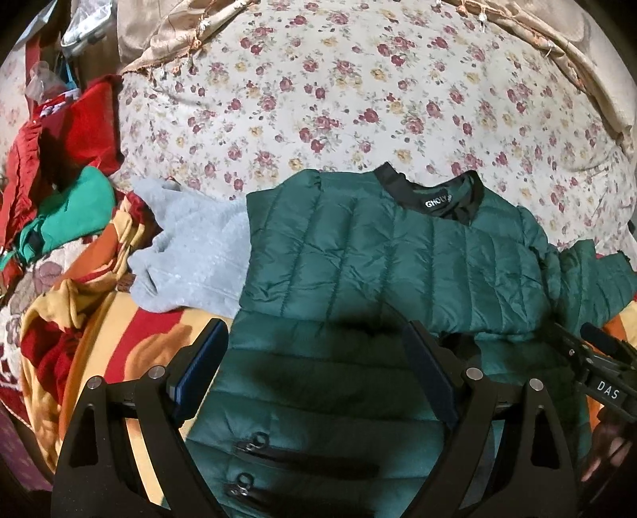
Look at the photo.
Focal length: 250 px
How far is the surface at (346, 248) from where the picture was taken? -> The distance from the camera to the surface at (346, 248) is 263 mm.
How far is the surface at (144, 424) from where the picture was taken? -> The distance from the camera to the surface at (144, 424) is 44 mm.
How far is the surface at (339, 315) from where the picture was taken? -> The distance from the camera to the surface at (339, 315) is 232 mm.
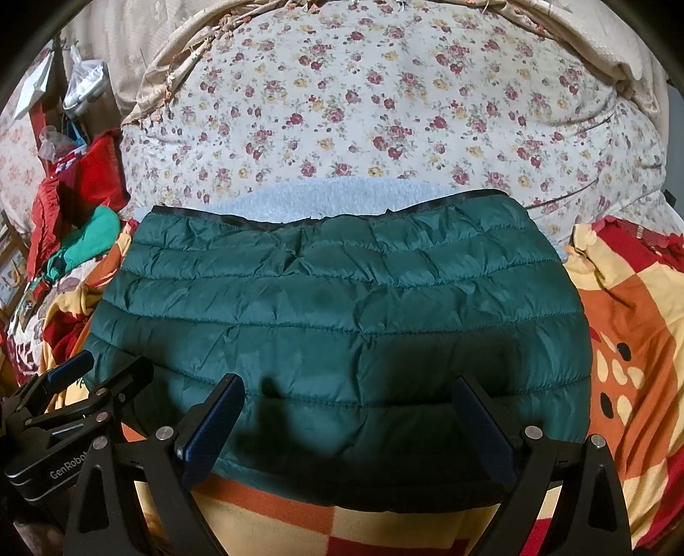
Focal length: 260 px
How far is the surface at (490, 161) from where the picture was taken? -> The distance from the camera to the surface at (490, 161) is 349 mm.
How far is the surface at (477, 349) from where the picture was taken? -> The distance from the camera to the surface at (477, 349) is 133 mm.
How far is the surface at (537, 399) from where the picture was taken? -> The distance from the camera to the surface at (537, 399) is 112 mm.
